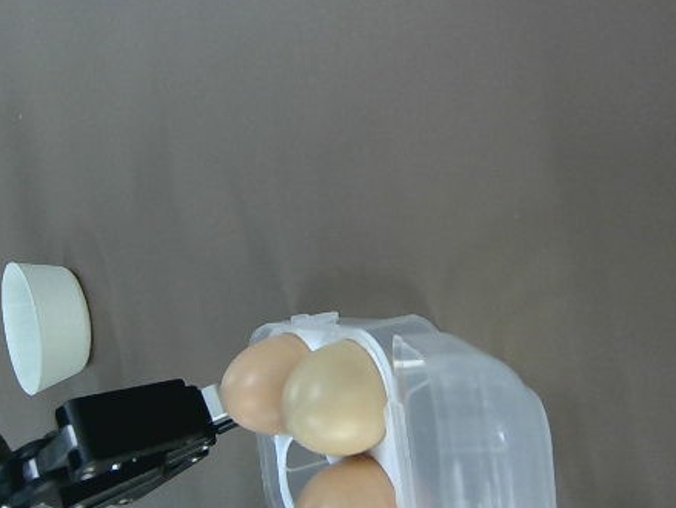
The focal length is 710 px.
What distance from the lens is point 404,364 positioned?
231 millimetres

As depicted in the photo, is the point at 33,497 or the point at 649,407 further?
the point at 33,497

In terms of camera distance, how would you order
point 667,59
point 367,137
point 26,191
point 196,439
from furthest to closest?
1. point 26,191
2. point 196,439
3. point 367,137
4. point 667,59

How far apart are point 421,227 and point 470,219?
0.094 ft

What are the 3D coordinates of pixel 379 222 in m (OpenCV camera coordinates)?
(0.019, -0.014, 0.319)

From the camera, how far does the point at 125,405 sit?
1.077ft

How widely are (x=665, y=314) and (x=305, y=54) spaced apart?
0.211 m

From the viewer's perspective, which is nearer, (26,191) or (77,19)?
(77,19)

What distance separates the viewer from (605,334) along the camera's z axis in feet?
0.762

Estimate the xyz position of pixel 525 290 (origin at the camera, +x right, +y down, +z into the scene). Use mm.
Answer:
(69, 13, 257)

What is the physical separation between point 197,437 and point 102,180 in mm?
309

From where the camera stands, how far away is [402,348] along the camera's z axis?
0.241 m

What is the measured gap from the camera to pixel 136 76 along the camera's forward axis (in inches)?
20.11

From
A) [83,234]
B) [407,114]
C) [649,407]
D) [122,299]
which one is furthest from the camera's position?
[83,234]

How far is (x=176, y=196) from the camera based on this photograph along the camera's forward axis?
48.4 centimetres

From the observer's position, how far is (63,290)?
648 mm

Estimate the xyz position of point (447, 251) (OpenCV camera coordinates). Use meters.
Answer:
(0.044, -0.001, 0.287)

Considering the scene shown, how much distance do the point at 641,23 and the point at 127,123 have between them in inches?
16.22

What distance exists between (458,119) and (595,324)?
0.307ft

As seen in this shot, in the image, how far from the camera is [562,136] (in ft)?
0.771

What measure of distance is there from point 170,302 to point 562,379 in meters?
0.331

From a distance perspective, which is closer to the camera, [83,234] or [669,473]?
[669,473]

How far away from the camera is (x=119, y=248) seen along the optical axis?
580 millimetres
